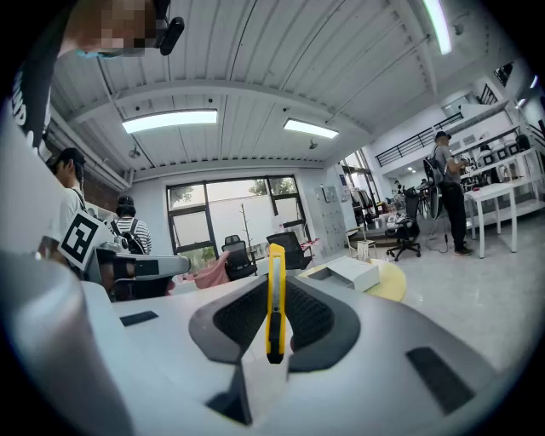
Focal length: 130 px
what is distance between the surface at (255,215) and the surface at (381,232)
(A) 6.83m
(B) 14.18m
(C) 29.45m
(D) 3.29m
D
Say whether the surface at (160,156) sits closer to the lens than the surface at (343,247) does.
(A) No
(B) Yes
B
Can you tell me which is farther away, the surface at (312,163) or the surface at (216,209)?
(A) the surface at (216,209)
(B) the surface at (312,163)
B
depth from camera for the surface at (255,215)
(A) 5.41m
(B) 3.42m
B
